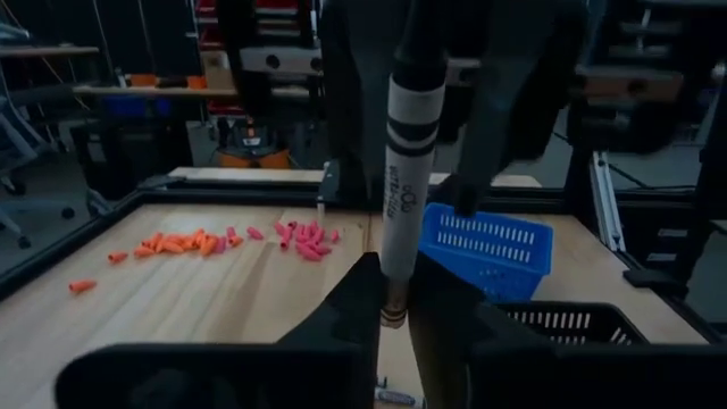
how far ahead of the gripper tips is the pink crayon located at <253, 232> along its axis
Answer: 15.1 inches.
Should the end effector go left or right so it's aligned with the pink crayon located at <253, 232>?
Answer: Left.
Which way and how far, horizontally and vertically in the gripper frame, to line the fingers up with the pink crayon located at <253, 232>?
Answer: Left 6.8 inches, down 6.2 inches.
